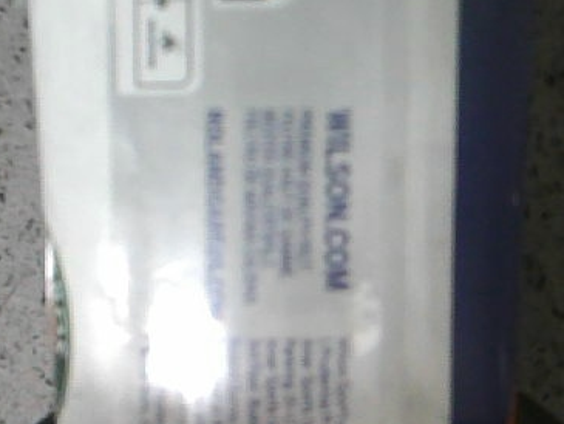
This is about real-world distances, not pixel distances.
The direct distance between point <241, 192> and point <353, 242> works out to 1.2 cm.
A straight line from point <229, 200> to point <501, 254> would be 2.8 cm long.
Seen from the camera, point <116, 400> lies at a depth of 7.3 cm.
Point <141, 136> lies at roughly 7.2 cm from the camera.
The depth of point <45, 200> is 7.6 cm.
